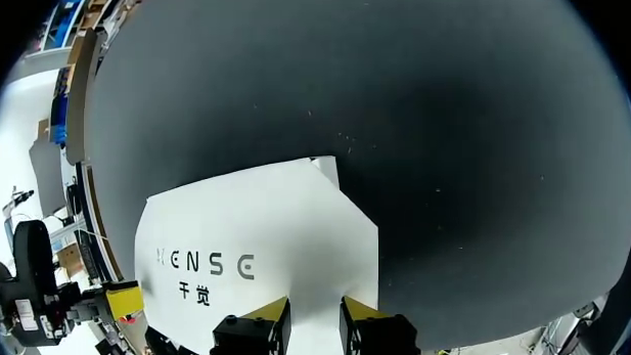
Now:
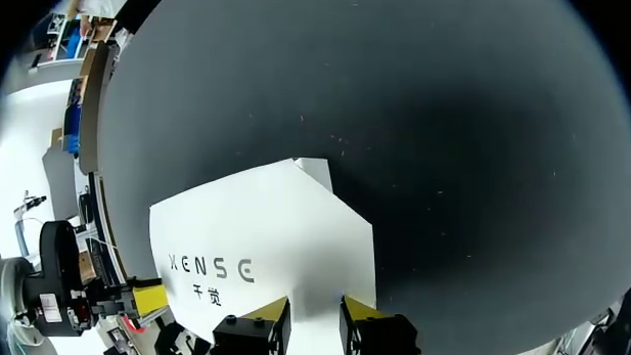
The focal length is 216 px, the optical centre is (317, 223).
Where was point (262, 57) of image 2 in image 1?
[266, 49]
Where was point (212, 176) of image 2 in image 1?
[215, 170]
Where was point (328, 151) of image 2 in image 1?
[336, 149]
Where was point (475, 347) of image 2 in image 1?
[466, 332]
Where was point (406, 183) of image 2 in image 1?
[408, 181]
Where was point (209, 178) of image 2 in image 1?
[212, 172]
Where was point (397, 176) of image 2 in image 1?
[400, 174]
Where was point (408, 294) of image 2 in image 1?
[406, 282]
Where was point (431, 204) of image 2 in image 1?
[430, 201]
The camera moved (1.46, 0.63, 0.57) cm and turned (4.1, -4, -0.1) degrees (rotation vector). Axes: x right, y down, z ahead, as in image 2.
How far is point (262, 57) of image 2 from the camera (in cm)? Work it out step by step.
Same point in image 1: (266, 49)
Lens distortion: too large to triangulate
Depth: about 13.8 cm
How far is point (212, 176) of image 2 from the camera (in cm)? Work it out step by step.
Same point in image 1: (215, 170)
Lens distortion: too large to triangulate
Depth: about 18.8 cm
